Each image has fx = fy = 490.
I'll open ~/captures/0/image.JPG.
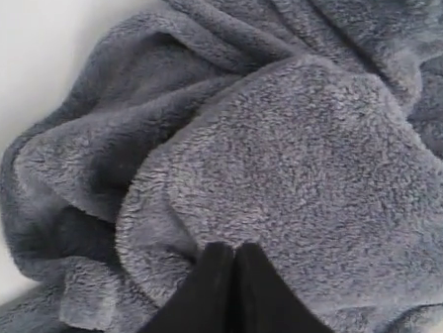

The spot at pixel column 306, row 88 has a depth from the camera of 0.207 m.
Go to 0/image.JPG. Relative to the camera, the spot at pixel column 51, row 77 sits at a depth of 0.292 m.
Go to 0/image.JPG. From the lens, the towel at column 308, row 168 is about 0.205 m away.
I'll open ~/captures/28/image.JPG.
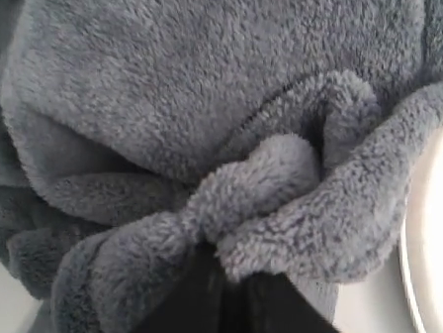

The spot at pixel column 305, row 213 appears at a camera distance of 0.111 m.
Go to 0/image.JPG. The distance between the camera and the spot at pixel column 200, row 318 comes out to 0.080 m.
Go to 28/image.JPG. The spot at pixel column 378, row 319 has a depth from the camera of 0.232 m.
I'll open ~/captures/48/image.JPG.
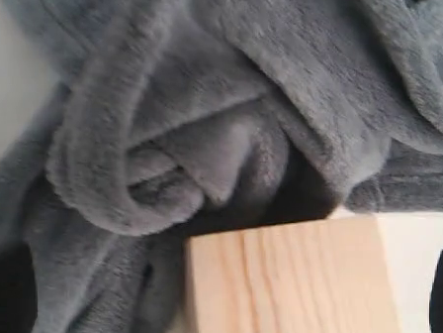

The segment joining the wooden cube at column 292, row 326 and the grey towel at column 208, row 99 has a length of 0.090 m.
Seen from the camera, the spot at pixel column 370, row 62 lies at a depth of 0.223 m.
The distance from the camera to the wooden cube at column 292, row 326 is 0.181 m.
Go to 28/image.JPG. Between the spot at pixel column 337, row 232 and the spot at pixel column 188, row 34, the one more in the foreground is the spot at pixel column 337, row 232.
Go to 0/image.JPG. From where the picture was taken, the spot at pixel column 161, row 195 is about 0.212 m away.
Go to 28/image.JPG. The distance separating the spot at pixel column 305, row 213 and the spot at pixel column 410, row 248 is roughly 0.132 m.
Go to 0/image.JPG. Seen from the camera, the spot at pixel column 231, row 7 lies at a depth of 0.270 m.
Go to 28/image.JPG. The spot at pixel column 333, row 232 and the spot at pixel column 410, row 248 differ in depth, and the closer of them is the spot at pixel column 333, row 232.
